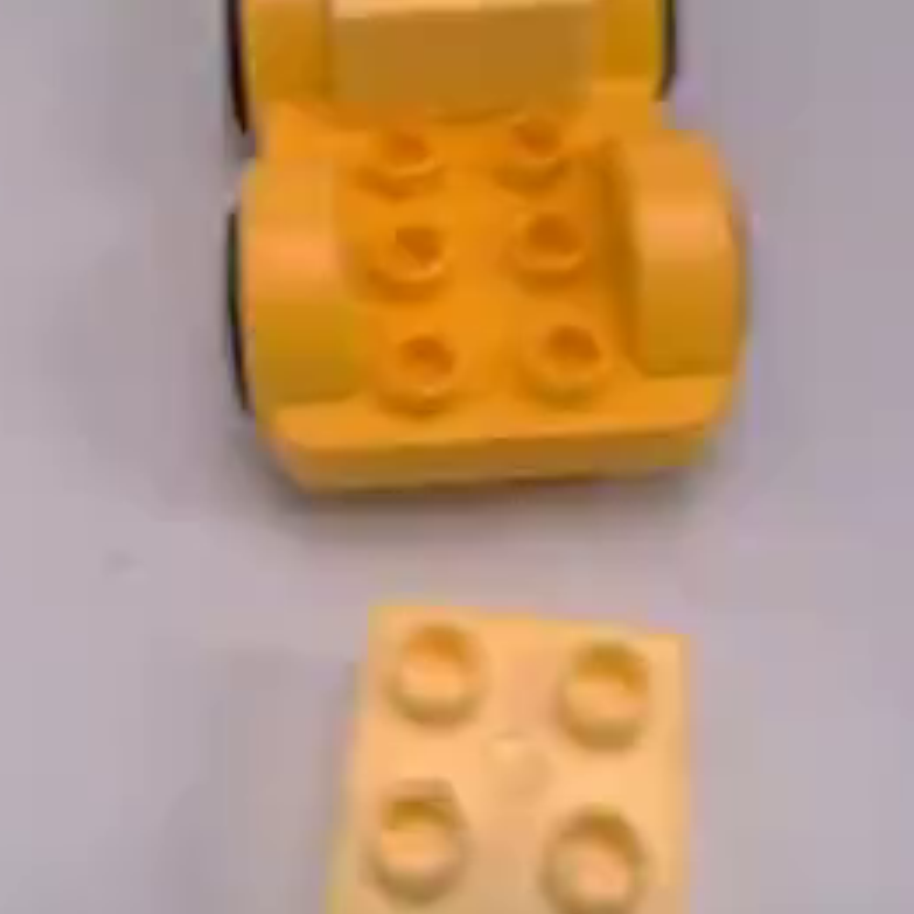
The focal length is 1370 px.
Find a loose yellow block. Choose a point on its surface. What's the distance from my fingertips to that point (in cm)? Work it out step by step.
Where the fingertips would meet: pixel (348, 835), depth ≈ 9.5 cm
Loose yellow block: pixel (506, 891), depth ≈ 12.3 cm
Ahead = object depth - fingertip depth = 12.3 - 9.5 = 2.8 cm
Right of the fingertips ≈ 1.4 cm
Down from the fingertips ≈ 1.5 cm
Total distance = √(ahead² + right² + down²) = √(2.8² + 1.4² + 1.5²) = 3.5 cm
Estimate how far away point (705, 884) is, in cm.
14.2
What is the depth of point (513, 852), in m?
0.125
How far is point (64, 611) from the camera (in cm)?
16.4
